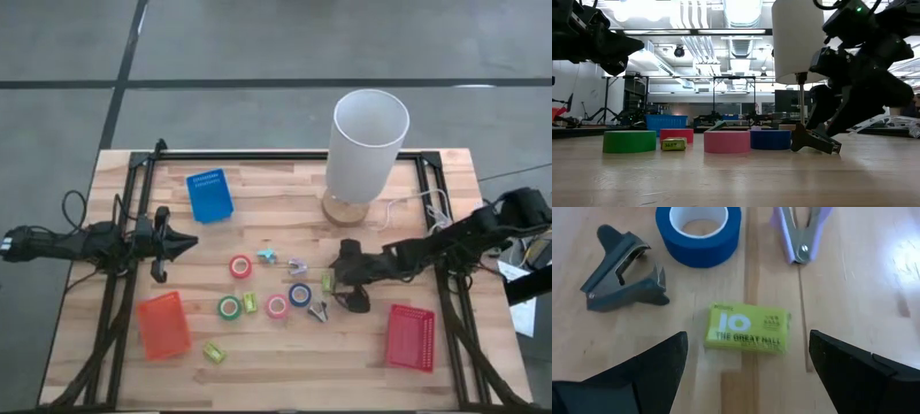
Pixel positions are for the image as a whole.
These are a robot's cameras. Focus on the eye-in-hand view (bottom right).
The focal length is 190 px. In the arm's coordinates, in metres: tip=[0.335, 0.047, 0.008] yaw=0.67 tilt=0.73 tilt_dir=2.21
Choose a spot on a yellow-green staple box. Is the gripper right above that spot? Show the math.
Yellow-green staple box: at (747, 328)
Where the gripper would land: (751, 344)
Error right in the image ≈ -0.002 m
Error up in the image ≈ 0.009 m
Image right, in the arm's axes = (cos(yaw), sin(yaw)) = (cos(0.67), sin(0.67)) = (0.784, 0.621)
Image up, in the arm's axes = (-sin(yaw), cos(yaw)) = (-0.621, 0.784)
Move = error right · image right + error up · image up = -0.002 · (0.784, 0.621) + 0.009 · (-0.621, 0.784) = (-0.007, 0.006) m
Goal = tip + move = (0.335, 0.047) + (-0.007, 0.006) = (0.328, 0.053) m
Length of the move = √((-0.007)² + 0.006²) = 0.009 m
Lined up (within 0.02 m)? 0.009 < 0.02, so yes
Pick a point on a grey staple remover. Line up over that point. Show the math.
Grey staple remover: at (606, 279)
Where the gripper would land: (751, 344)
Error right in the image ≈ -0.089 m
Error up in the image ≈ 0.037 m
Image right, in the arm's axes = (cos(yaw), sin(yaw)) = (cos(0.67), sin(0.67)) = (0.784, 0.621)
Image up, in the arm's axes = (-sin(yaw), cos(yaw)) = (-0.621, 0.784)
Move = error right · image right + error up · image up = -0.089 · (0.784, 0.621) + 0.037 · (-0.621, 0.784) = (-0.093, -0.026) m
Goal = tip + move = (0.335, 0.047) + (-0.093, -0.026) = (0.242, 0.021) m
Length of the move = √((-0.093)² + (-0.026)²) = 0.097 m
Lined up before moving (within 0.02 m)? 0.097 ≥ 0.02, so no
